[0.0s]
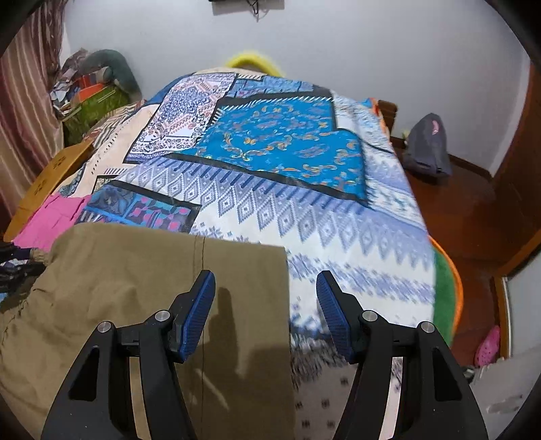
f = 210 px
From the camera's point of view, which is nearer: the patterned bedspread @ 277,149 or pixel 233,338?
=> Pixel 233,338
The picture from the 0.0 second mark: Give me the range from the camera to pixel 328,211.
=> 17.3 centimetres
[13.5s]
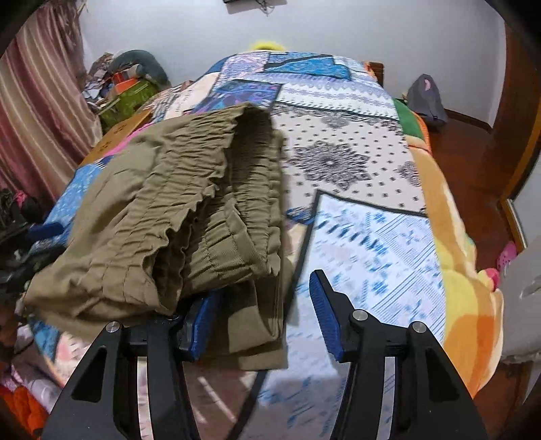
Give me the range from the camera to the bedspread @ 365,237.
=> 17.1 centimetres
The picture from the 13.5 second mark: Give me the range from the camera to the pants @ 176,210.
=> 9.8 centimetres
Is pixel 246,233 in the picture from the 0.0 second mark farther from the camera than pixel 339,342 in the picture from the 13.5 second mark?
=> Yes
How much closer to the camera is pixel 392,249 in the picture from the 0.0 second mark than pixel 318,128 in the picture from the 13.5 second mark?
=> 14.3 centimetres
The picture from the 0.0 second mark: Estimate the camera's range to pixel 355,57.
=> 82.9 centimetres
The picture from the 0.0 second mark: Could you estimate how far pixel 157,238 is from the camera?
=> 15.5 centimetres
